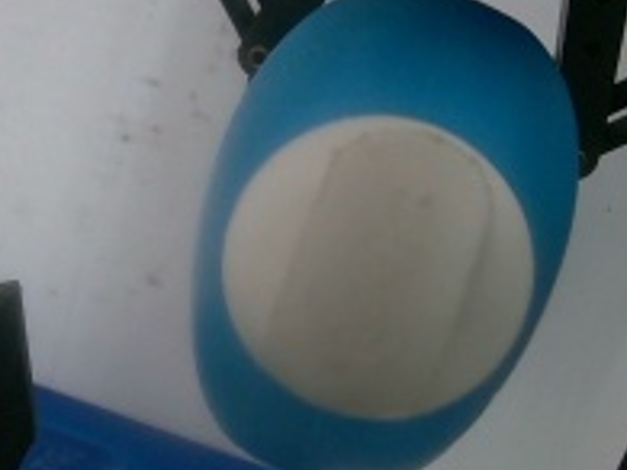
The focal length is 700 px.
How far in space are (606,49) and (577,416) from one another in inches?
10.43

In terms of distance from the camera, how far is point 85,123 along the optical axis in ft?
1.200

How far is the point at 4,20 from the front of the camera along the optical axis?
0.364 metres

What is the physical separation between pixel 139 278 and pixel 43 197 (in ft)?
0.225

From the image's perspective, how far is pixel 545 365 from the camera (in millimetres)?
355

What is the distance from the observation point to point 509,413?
0.359m

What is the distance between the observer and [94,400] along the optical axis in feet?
1.251

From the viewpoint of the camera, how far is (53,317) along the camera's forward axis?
37.9cm

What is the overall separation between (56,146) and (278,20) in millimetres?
261

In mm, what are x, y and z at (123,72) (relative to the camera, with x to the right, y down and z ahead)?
(-99, -84, 361)

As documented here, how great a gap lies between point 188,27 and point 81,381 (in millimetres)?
200

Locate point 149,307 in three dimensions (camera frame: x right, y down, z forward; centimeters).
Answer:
(-8.9, 3.9, 37.3)

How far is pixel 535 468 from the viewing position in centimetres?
36.1

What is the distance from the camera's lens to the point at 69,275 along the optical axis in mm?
375

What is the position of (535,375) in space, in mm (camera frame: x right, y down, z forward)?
(111, 71, 356)

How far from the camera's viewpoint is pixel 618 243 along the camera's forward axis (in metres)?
0.345

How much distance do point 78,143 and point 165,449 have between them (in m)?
0.168

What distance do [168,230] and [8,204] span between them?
0.092 metres
